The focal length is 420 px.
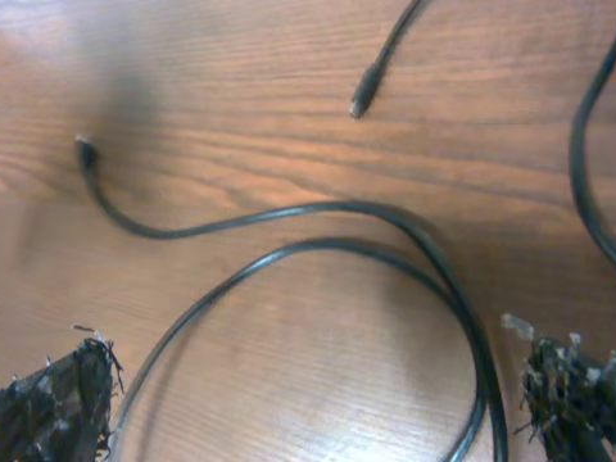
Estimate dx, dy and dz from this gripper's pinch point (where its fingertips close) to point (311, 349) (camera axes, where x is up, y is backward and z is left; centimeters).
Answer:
(-2.2, -10.2, -0.1)

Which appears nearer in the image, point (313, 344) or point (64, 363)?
point (64, 363)

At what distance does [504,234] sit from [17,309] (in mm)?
326

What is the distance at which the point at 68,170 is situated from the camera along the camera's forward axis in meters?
0.33

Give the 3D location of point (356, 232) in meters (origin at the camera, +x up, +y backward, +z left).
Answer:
(-0.001, -0.207, -0.024)

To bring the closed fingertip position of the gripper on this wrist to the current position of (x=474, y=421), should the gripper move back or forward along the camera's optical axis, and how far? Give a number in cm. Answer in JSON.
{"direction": "forward", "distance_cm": 6.4}

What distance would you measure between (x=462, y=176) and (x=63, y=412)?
0.574 feet

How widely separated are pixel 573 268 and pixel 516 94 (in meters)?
0.09

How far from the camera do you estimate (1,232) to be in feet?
1.13

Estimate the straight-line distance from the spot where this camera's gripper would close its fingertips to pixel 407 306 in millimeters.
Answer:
100

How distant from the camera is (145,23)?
0.36 metres

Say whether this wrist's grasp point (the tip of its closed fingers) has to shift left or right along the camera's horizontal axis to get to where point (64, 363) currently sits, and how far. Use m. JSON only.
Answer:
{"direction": "left", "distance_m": 0.050}

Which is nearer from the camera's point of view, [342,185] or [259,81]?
[342,185]

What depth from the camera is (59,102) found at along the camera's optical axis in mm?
376

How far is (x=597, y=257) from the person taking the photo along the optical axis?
16.0 cm

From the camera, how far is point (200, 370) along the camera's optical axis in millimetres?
219

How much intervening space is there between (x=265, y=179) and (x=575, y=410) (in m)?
0.20

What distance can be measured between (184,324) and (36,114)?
0.943 ft

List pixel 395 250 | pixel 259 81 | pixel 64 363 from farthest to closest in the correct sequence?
1. pixel 259 81
2. pixel 395 250
3. pixel 64 363

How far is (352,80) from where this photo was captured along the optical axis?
240 millimetres

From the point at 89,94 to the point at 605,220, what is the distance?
38.0 cm

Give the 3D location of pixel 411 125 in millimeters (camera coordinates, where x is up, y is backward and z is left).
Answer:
(54, -213, -53)

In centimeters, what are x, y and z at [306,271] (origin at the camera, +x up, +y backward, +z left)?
(-2.0, -21.2, 0.1)

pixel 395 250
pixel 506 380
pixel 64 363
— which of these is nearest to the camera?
pixel 64 363

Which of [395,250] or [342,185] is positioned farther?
[342,185]

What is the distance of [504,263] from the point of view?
0.17 metres

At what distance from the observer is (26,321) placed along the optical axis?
293mm
